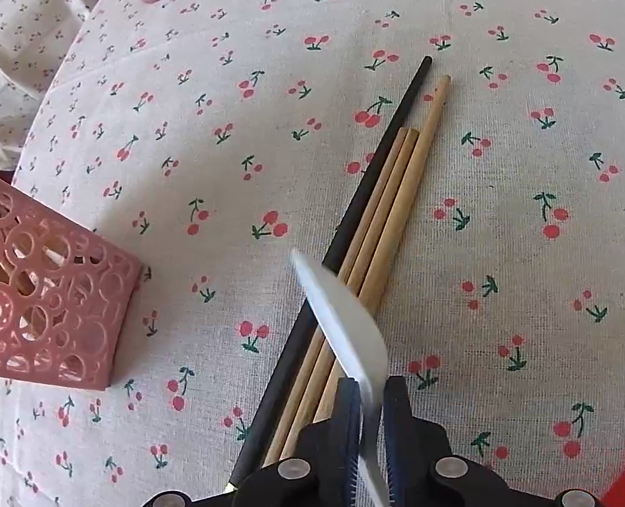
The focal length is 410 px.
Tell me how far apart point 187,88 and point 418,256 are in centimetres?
17.1

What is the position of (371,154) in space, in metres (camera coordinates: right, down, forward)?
(0.023, -0.041, 0.163)

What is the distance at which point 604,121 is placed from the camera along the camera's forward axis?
132mm

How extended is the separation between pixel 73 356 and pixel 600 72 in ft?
0.874

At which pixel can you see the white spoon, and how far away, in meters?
(348,324), 0.122 meters

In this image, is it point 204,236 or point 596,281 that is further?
point 204,236

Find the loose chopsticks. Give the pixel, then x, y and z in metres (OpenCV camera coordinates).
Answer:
[371, 244], at (0.021, -0.003, 0.145)

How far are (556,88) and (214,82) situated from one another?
0.176 metres

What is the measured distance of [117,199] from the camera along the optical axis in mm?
212

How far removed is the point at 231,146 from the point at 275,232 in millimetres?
57

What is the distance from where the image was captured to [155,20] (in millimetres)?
271

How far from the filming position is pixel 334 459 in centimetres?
8.1

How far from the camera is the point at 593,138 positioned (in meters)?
0.132

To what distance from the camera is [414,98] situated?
0.537 ft

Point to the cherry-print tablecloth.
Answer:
(570, 192)

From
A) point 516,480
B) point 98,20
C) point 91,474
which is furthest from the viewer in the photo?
point 98,20

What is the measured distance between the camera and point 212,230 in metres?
0.178

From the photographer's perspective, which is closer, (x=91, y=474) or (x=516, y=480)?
(x=516, y=480)

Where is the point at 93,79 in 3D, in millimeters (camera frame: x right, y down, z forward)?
(-181, -141, 274)

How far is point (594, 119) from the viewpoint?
0.134 metres
